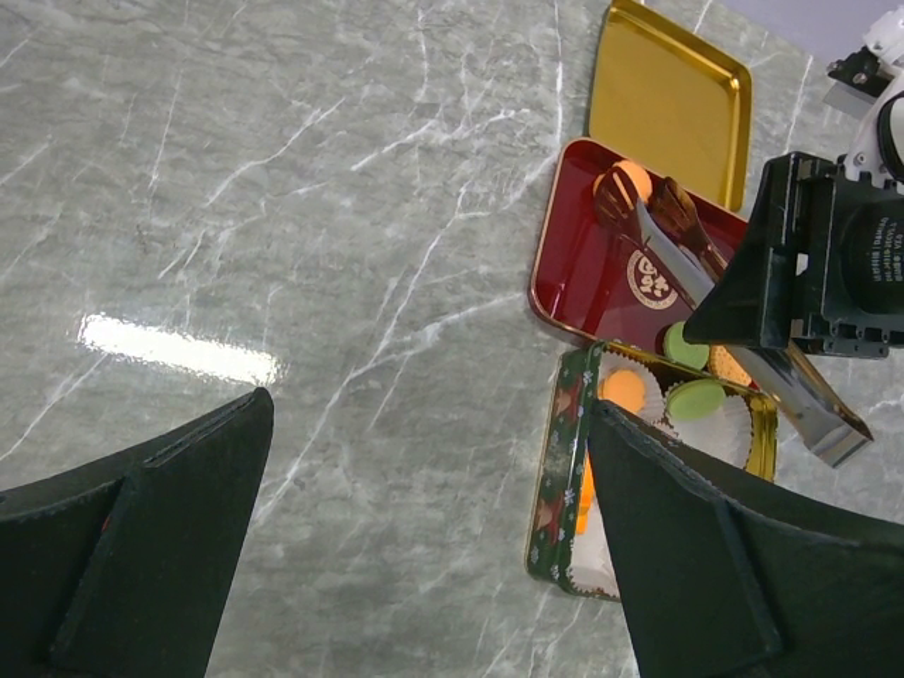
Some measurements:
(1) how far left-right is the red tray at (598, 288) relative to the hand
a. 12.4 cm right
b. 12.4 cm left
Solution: a. 12.4 cm right
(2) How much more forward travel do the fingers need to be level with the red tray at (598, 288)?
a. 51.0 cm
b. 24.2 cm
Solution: b. 24.2 cm
